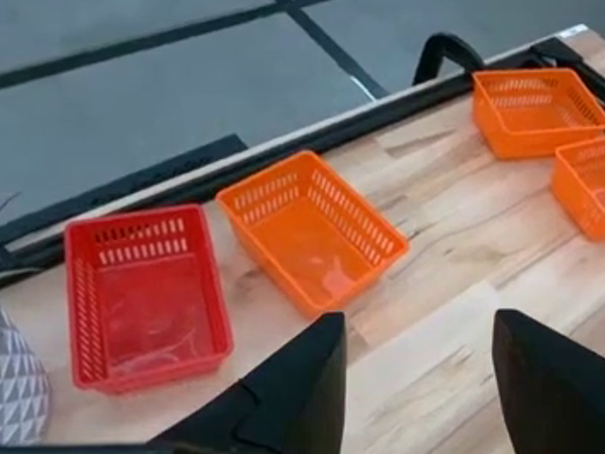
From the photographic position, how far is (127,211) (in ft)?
1.875

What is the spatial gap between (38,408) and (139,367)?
0.081 metres

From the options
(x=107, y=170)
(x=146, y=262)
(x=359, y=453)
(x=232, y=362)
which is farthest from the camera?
(x=107, y=170)

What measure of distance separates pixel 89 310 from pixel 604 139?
58.1 centimetres

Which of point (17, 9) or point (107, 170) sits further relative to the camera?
point (17, 9)

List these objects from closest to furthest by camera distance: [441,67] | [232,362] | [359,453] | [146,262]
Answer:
[359,453] < [232,362] < [146,262] < [441,67]

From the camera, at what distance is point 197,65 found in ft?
7.025

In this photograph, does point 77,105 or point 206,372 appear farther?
point 77,105

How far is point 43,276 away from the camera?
532mm

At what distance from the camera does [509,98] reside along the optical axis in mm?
708

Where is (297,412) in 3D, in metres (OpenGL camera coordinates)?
(0.000, -0.022, -0.066)

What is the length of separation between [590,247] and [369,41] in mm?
1924

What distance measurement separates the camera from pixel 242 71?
2154 mm

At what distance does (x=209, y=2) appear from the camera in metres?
2.406

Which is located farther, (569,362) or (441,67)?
(441,67)

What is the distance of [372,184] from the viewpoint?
24.85 inches

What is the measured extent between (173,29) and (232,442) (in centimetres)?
239.5

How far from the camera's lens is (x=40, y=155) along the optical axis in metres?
1.816

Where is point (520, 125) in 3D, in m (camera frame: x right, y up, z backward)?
(0.283, 0.131, -0.695)

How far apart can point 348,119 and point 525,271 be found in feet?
0.909

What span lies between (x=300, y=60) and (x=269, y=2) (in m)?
0.408

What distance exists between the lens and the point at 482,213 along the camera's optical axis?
0.617 meters

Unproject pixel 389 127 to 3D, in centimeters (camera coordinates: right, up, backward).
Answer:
(11.1, 12.4, -69.1)
